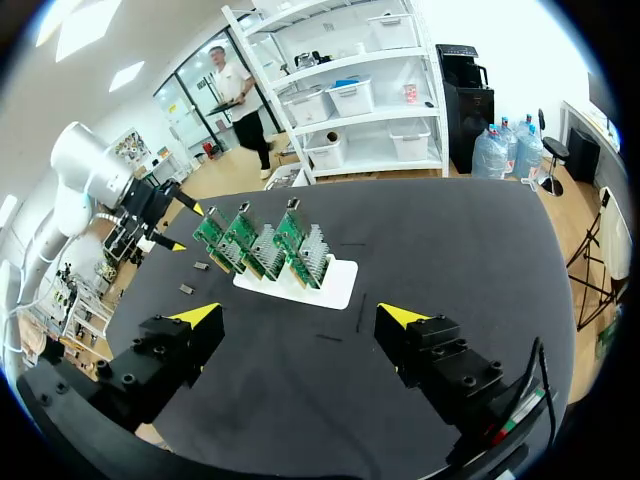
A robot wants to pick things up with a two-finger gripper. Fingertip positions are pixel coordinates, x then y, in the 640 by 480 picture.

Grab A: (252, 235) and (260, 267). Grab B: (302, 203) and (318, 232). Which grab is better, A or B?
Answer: B

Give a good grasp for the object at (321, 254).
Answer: [[270, 260], [316, 207]]

